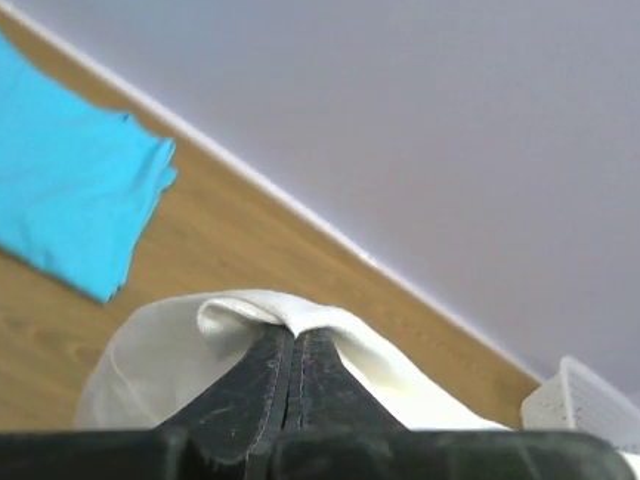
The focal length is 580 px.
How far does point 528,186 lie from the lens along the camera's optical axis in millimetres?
716

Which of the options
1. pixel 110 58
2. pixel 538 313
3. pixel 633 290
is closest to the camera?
pixel 110 58

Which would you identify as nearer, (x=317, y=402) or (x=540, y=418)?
(x=317, y=402)

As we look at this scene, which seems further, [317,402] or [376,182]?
[376,182]

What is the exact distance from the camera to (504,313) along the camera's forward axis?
898 millimetres

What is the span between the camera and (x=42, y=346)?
0.47 m

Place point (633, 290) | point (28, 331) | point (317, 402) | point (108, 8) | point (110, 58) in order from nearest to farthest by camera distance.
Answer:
point (317, 402)
point (28, 331)
point (108, 8)
point (110, 58)
point (633, 290)

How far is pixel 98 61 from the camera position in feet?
2.21

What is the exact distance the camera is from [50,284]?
50.3cm

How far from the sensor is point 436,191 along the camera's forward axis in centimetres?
74.2

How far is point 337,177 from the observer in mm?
751

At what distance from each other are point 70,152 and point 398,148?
0.37 m

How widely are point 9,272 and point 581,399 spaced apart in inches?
32.47

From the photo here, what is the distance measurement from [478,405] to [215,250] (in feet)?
1.50

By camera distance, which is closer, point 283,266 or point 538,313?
point 283,266

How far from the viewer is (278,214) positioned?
2.455 feet

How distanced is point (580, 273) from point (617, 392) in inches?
9.76

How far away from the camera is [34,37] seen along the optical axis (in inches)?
24.92

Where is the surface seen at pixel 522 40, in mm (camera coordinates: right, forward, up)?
(203, 586, 200)

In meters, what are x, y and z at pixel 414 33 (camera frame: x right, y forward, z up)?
(0.097, 0.597, 0.211)

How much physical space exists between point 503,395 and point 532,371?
124 mm

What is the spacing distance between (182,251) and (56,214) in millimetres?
138

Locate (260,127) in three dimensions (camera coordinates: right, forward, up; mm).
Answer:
(-72, 711, 136)
